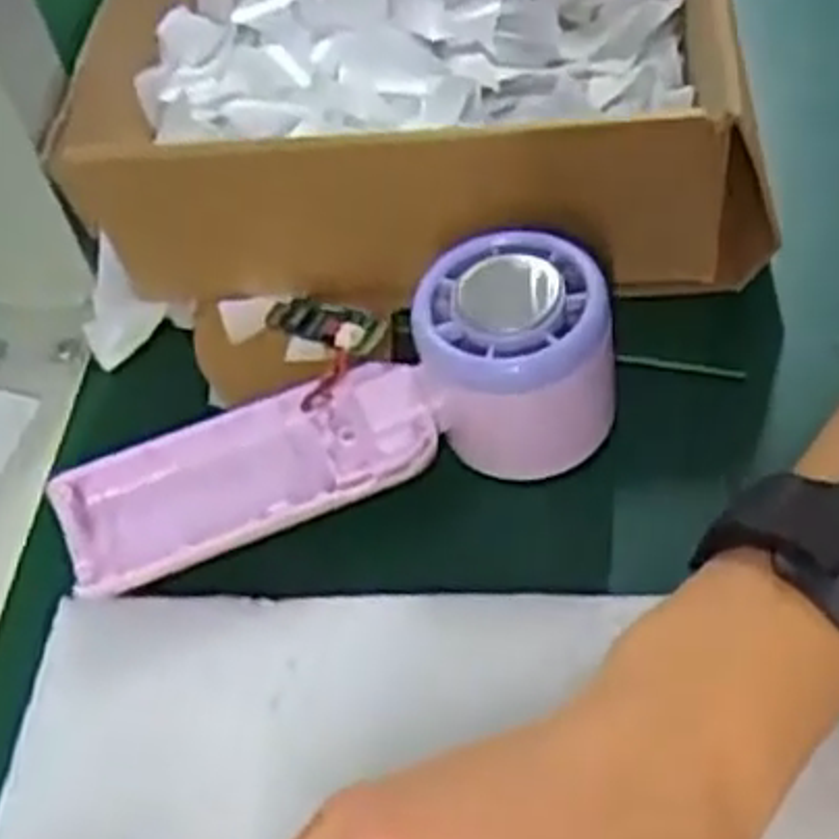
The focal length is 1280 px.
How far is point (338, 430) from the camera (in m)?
0.35
